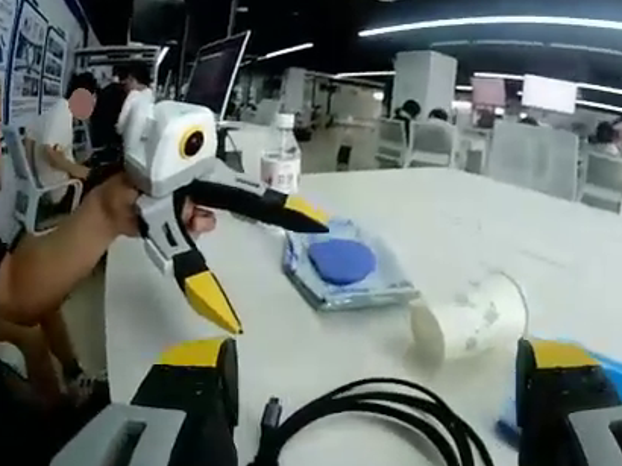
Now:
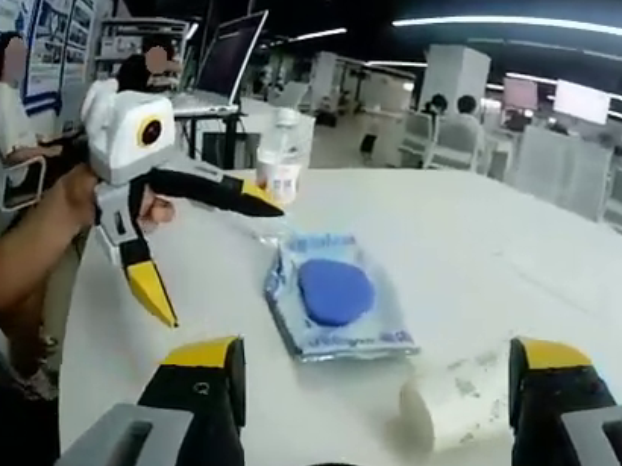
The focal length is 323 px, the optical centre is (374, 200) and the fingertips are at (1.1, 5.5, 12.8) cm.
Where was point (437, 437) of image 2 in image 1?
[447, 346]
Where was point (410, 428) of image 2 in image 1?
[422, 347]
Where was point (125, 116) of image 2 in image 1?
[166, 126]
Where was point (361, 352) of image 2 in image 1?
[374, 296]
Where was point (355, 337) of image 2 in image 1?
[367, 287]
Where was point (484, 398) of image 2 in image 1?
[479, 307]
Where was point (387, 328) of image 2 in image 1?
[391, 280]
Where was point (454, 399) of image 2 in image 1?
[455, 309]
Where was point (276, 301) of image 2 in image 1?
[294, 271]
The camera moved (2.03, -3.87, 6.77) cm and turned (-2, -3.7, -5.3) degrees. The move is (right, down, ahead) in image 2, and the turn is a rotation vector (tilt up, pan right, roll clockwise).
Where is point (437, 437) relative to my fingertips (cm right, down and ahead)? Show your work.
Match in image 1: (447, 346)
Lens distortion: too large to triangulate
Depth by eye ~ 15.1 cm
Right of the camera ~ 3.8 cm
Down from the camera ~ 14.2 cm
From the fingertips = (right, down, depth) - fingertips = (3.8, 14.2, 15.1) - (1.1, 5.5, 12.8) = (2.7, 8.7, 2.3) cm
Would closing now pinch that exact spot? no
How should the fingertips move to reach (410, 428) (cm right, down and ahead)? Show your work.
Match in image 1: (422, 347)
Lens distortion: too large to triangulate
Depth by eye ~ 18.4 cm
Right of the camera ~ 2.5 cm
Down from the camera ~ 16.1 cm
From the fingertips = (right, down, depth) - fingertips = (2.5, 16.1, 18.4) - (1.1, 5.5, 12.8) = (1.4, 10.6, 5.6) cm
Would closing now pinch that exact spot? no
